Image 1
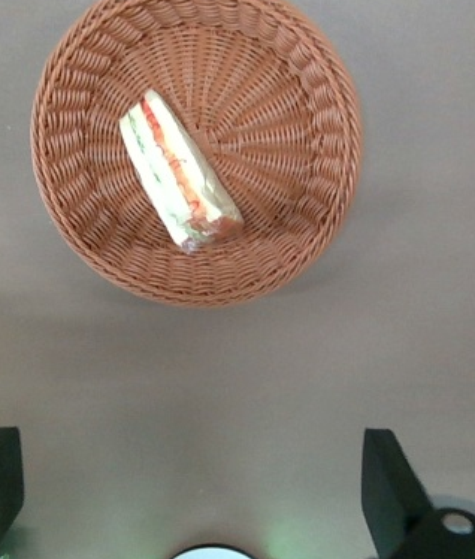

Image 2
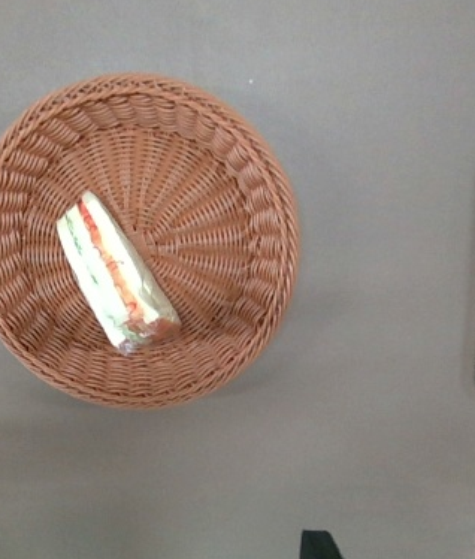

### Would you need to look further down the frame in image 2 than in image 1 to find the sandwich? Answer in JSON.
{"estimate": "yes"}

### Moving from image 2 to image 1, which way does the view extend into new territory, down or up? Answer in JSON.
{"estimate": "down"}

